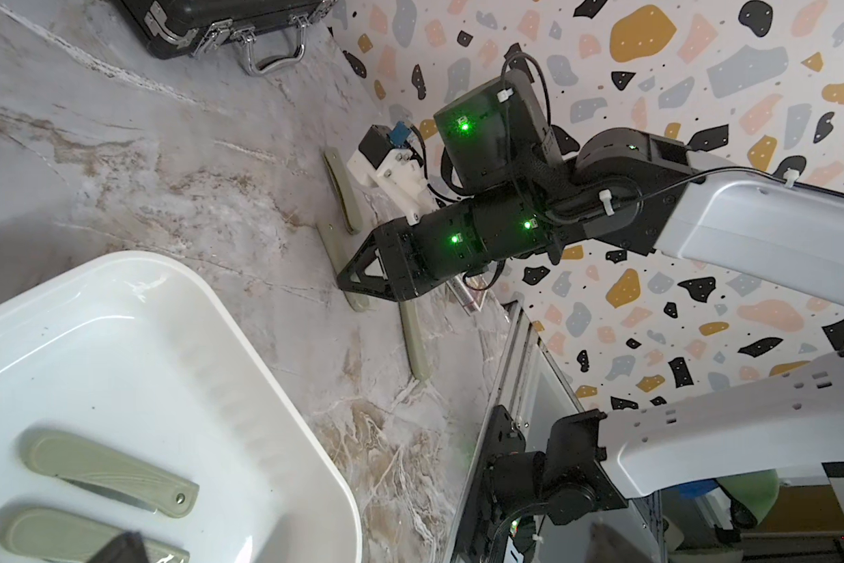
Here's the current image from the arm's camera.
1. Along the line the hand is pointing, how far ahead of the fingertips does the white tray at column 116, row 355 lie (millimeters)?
roughly 184 millimetres
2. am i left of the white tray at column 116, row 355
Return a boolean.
false
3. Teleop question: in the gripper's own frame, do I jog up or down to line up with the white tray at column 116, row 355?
down
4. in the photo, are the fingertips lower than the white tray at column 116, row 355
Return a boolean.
true
